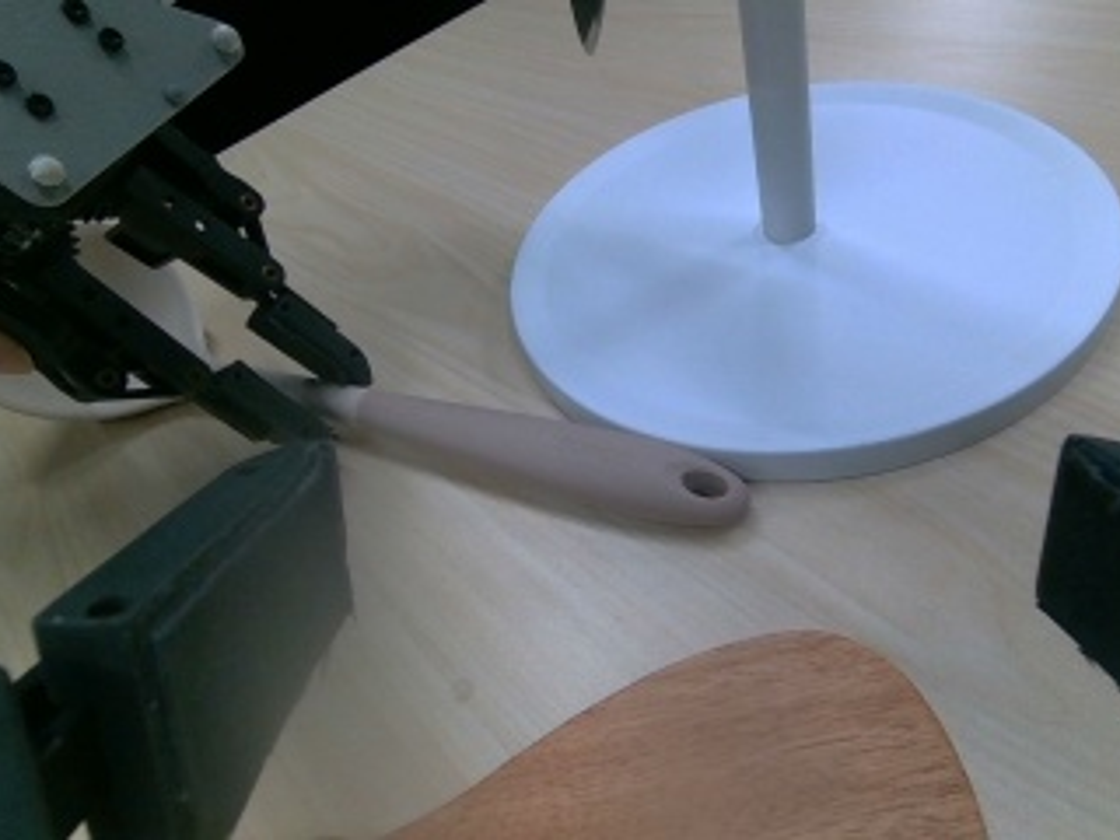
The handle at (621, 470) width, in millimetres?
20 mm
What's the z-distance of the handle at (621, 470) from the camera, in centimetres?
21.5 cm
